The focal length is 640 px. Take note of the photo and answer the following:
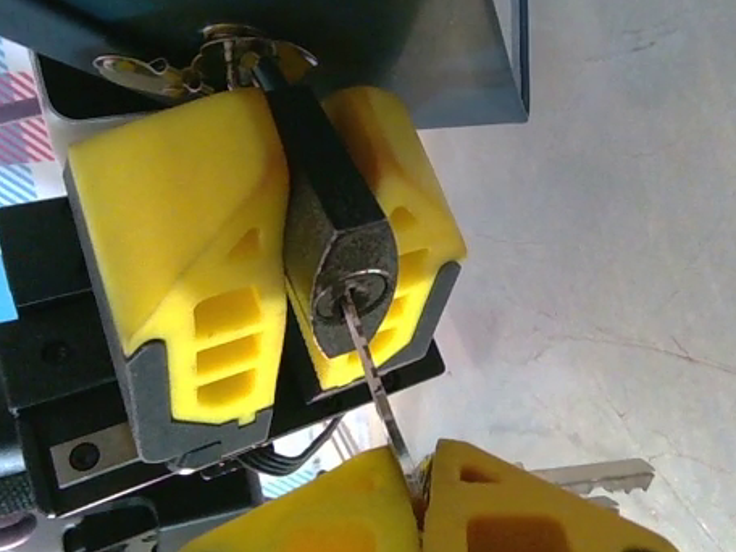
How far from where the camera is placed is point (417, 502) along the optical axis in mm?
75

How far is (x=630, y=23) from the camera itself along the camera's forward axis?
0.512ft

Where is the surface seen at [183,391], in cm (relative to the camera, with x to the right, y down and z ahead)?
(-3.0, 1.9, 10.6)

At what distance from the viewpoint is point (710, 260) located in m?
0.146

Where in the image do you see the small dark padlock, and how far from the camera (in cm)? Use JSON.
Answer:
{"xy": [333, 234], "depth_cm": 8.1}

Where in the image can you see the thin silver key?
(376, 381)

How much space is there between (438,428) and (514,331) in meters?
0.127

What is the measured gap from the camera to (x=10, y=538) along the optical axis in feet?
0.780

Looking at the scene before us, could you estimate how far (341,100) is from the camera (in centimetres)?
9.5

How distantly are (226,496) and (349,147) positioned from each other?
198 millimetres

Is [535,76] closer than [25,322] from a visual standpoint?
No

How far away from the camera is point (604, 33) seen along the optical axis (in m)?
0.166

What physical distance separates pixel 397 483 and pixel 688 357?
0.367ft

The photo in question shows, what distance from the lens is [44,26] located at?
0.293 feet

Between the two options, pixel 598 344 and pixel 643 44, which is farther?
pixel 598 344

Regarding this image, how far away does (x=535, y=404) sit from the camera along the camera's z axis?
24.4 cm

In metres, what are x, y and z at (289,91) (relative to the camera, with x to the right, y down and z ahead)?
(-0.011, -0.026, 0.088)

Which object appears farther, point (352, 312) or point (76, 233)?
point (76, 233)

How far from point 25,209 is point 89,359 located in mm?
37
